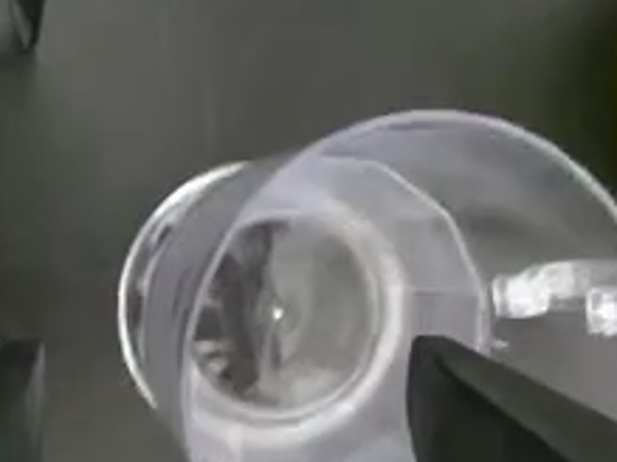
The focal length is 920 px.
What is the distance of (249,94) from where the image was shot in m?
0.204

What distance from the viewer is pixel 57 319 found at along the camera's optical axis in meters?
0.190

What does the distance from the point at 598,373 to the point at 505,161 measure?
3.6 cm

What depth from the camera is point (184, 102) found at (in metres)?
0.199

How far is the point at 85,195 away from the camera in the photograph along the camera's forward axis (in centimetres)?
19.2

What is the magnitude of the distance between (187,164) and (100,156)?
1.9cm

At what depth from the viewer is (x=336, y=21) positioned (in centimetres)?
21.1

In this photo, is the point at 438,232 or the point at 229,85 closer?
the point at 438,232

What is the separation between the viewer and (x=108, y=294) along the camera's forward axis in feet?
0.636

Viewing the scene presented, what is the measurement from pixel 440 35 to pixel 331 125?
0.034m

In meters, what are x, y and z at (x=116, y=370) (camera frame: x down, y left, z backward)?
(0.030, 0.042, -0.194)

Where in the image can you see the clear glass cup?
(325, 345)

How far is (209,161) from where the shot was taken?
0.202m

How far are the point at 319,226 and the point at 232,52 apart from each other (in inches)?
1.99

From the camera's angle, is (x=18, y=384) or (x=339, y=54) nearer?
(x=18, y=384)

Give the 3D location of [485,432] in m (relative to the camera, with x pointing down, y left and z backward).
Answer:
(0.019, -0.016, -0.090)

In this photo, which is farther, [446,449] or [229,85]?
[229,85]

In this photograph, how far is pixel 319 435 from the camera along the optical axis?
6.90 inches
